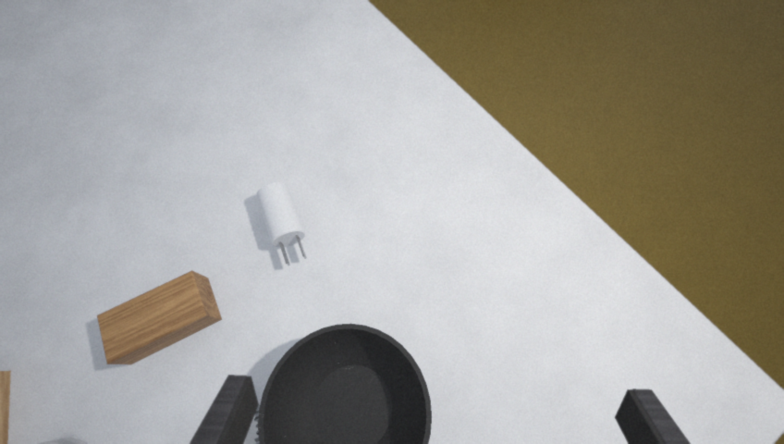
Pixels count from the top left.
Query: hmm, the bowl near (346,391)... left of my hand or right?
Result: left
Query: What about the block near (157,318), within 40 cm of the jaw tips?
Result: Yes
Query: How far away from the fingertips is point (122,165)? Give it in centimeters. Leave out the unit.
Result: 33.4
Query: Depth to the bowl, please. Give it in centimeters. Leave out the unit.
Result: 24.3
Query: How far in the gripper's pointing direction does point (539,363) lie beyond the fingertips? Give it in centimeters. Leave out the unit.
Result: 10.9
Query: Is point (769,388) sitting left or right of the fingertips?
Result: right
